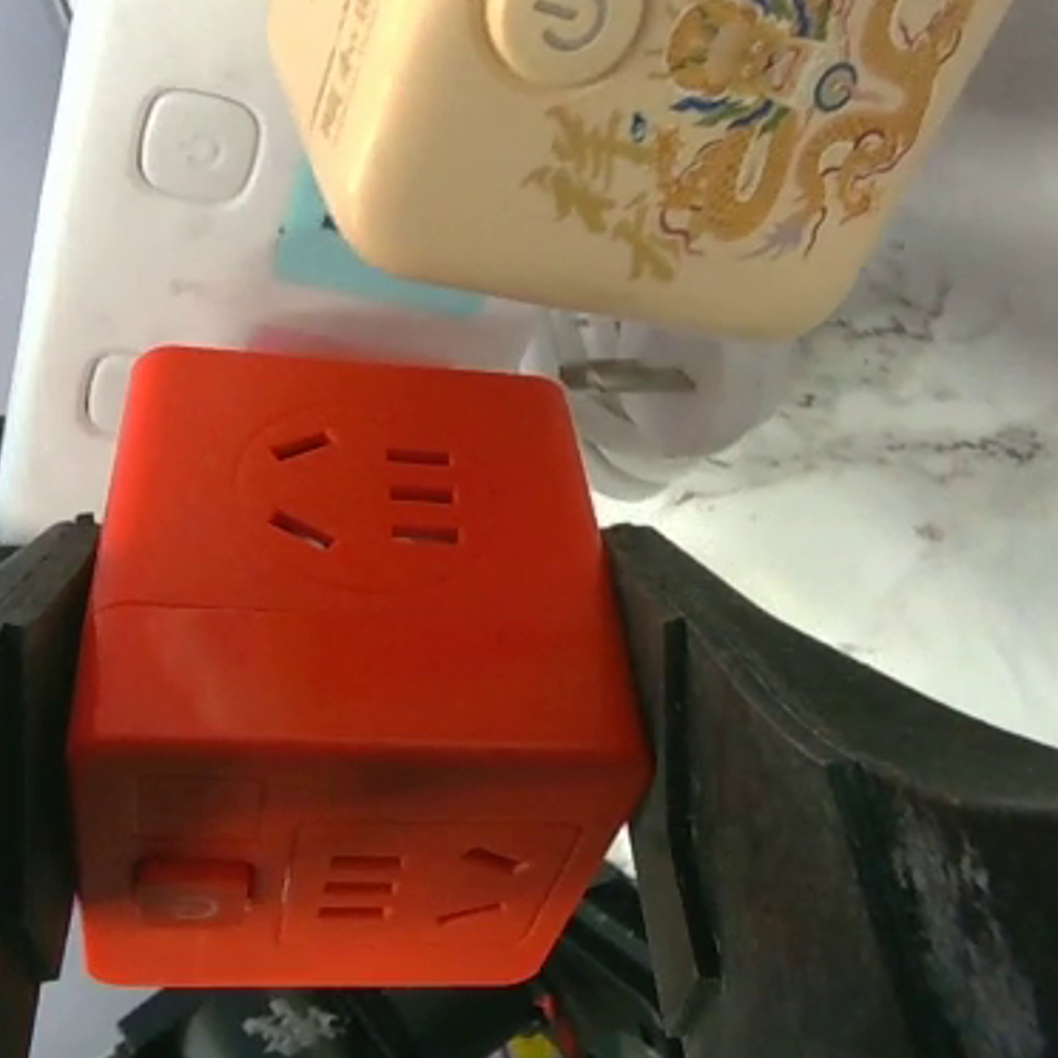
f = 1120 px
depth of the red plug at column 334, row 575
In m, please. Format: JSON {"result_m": 0.120}
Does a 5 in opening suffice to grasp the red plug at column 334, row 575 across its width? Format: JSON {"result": true}
